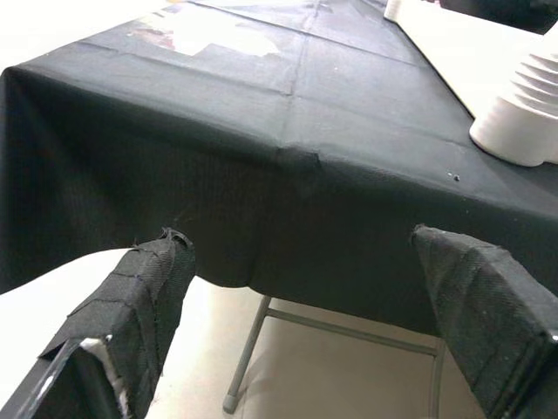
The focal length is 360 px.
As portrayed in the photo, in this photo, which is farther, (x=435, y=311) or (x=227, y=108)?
(x=227, y=108)

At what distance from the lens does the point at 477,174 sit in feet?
0.729

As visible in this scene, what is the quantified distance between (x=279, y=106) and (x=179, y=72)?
0.236 feet

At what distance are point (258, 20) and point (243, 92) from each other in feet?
0.702

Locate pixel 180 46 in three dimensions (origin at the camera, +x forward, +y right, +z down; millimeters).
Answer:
(278, -82, -129)

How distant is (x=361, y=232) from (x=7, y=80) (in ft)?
0.693

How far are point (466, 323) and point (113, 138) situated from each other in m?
0.196

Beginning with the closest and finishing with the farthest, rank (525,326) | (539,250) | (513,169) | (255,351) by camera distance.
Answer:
(525,326), (539,250), (513,169), (255,351)

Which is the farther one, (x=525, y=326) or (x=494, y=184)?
(x=494, y=184)

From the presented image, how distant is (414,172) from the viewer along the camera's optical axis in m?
0.205

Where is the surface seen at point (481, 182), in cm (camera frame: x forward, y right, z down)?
(21.3, 11.8, -1.7)

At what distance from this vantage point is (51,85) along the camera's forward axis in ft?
0.632

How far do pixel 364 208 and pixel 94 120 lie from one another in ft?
0.518

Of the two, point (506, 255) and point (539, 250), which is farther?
point (539, 250)

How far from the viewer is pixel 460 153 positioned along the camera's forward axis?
0.794 ft

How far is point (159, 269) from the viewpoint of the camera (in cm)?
7.8

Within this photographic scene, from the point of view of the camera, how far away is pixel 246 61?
0.289 m

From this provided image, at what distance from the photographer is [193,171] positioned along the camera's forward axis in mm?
203

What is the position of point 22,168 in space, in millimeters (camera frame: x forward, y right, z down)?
(203, -150, -25)

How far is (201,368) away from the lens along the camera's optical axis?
775 millimetres

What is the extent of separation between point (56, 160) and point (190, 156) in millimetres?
83

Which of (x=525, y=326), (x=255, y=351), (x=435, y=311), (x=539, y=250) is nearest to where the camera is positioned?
(x=525, y=326)

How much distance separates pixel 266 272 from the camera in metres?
0.234
